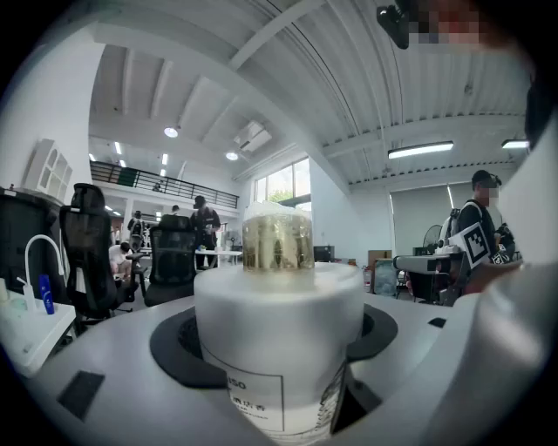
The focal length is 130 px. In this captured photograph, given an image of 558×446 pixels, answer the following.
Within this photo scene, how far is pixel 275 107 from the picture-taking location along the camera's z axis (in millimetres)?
1171

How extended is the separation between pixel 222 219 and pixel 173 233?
717.4 centimetres

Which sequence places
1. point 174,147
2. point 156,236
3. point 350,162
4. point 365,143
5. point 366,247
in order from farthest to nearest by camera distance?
point 174,147
point 366,247
point 350,162
point 365,143
point 156,236

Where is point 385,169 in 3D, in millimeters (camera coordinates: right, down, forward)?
(2029, -1039, 1959)

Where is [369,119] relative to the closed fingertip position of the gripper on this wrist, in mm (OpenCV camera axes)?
(1313, -1573, 1261)

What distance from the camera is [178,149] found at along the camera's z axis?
199.59 inches

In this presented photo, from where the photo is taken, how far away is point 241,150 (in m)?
5.833

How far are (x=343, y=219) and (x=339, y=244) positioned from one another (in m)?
0.729

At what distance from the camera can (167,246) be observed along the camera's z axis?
110.4 centimetres

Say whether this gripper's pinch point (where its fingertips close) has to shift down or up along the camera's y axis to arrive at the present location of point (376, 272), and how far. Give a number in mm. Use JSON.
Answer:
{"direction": "down", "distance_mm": 1034}

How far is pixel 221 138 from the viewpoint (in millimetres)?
5412

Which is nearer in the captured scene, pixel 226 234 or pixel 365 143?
pixel 365 143

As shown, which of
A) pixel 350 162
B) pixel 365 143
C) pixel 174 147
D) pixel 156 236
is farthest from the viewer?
pixel 174 147

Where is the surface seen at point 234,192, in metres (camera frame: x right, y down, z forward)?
(-2.583, -1.923, 7.447)

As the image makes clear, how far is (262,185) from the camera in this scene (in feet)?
21.779

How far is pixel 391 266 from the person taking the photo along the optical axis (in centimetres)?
227.6

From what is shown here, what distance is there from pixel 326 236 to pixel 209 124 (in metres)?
6.757

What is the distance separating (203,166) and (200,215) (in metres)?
5.673

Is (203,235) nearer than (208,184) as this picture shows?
Yes

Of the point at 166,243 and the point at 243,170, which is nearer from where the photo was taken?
the point at 166,243

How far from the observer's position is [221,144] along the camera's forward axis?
5799 mm

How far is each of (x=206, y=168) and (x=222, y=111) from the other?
10.341ft

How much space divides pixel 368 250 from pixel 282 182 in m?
4.279

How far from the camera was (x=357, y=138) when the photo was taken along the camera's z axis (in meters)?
1.712

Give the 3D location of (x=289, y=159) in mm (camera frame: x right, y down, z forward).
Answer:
(484, -2807, 5345)

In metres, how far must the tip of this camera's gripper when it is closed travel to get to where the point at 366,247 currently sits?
3.873

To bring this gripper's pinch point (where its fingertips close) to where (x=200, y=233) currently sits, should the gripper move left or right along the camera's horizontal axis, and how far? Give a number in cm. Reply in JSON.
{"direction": "left", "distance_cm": 134.3}
